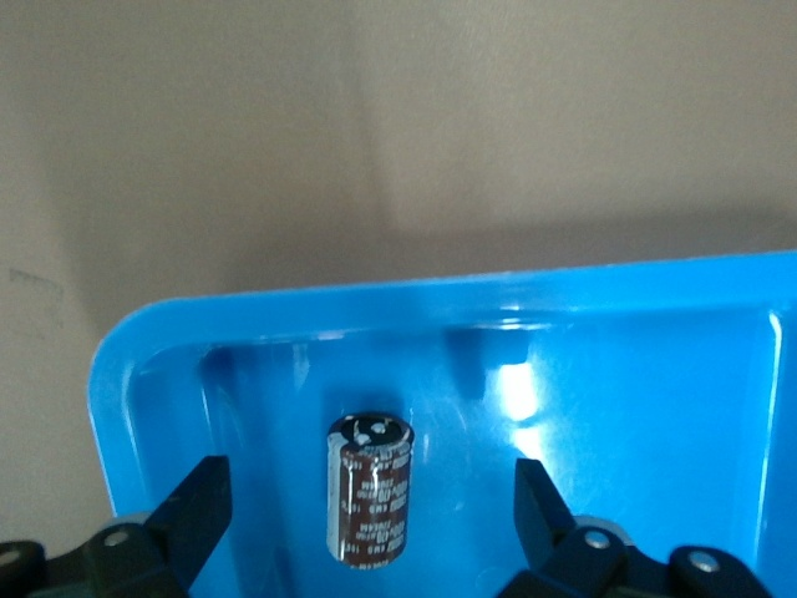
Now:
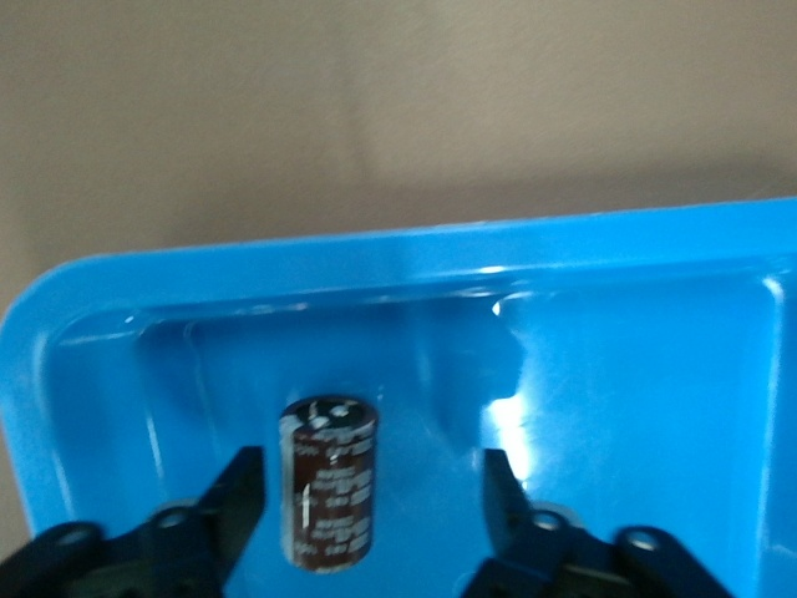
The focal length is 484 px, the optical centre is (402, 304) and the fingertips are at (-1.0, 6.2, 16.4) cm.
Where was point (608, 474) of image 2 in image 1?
[618, 475]
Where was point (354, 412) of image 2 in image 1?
[392, 430]
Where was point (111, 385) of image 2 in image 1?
[181, 402]
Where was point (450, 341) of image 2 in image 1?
[474, 364]
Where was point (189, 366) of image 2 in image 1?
[246, 384]
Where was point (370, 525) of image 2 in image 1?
[405, 527]
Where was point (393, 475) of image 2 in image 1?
[425, 480]
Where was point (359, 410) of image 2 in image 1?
[396, 427]
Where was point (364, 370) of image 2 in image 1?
[397, 388]
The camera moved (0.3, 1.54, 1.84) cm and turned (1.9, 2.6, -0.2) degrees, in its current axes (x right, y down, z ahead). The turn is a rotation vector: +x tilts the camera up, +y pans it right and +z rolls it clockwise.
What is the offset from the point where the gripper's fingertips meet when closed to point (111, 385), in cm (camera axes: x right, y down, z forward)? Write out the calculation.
In image 1: (181, 402)
Lens distortion: small
Without the rotation = (181, 402) rotated by (-1.9, -2.6, 0.2) degrees = (152, 420)
Parallax in x = 152 - 111 = 41 px
Pixels from centre = 152 - 402 = -250 px
Depth = (focal length × move right - pixels from centre × move ahead) / parallax = (484 × 0.3 - (-250) × 1.84) / 41 = (145.2 - (-460)) / 41 = 605.2 / 41 = 14.8 cm
Right of the camera = (x - centre x) × depth / focal length = (111 - 402) × 14.8 / 484 = -8.9 cm
Down from the camera = (y - centre y) × depth / focal length = (385 - 304) × 14.8 / 484 = 2.5 cm
Offset = (right, down, depth) - fingertips = (-8.9, 2.5, 14.8) - (-1.0, 6.2, 16.4) = (-7.9, -3.7, -1.6) cm
Would the fingertips close on that exact spot? no
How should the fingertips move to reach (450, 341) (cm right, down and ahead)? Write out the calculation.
In image 1: (474, 364)
Lens distortion: small
Without the rotation = (474, 364) rotated by (-1.9, -2.6, 0.2) degrees = (452, 380)
Parallax in y = 380 - 341 = 39 px
Pixels from centre = 380 - 304 = 76 px
Depth = (focal length × move down - pixels from centre × move ahead) / parallax = (484 × 1.54 - 76 × 1.84) / 39 = (745.36 - 139.84) / 39 = 605.52 / 39 = 15.5 cm
Right of the camera = (x - centre x) × depth / focal length = (450 - 402) × 15.5 / 484 = 1.5 cm
Down from the camera = (y - centre y) × depth / focal length = (341 - 304) × 15.5 / 484 = 1.2 cm
Offset = (right, down, depth) - fingertips = (1.5, 1.2, 15.5) - (-1.0, 6.2, 16.4) = (2.5, -5.0, -0.9) cm
Would the fingertips close on that exact spot? no
